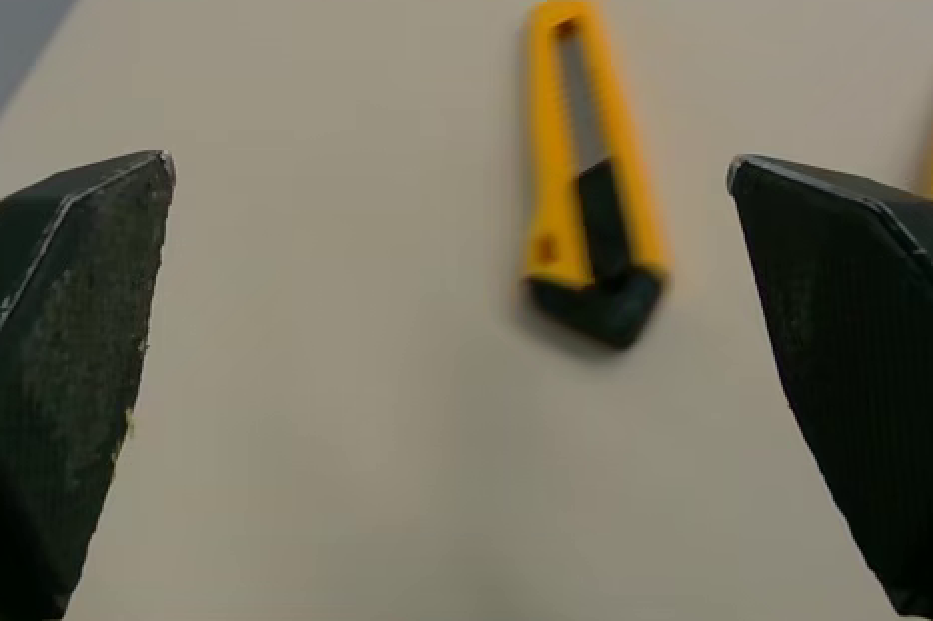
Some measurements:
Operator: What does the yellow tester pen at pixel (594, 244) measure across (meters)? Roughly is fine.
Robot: Probably around 0.03 m.
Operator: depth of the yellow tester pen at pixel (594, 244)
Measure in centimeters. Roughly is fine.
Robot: Roughly 20 cm from the viewpoint.
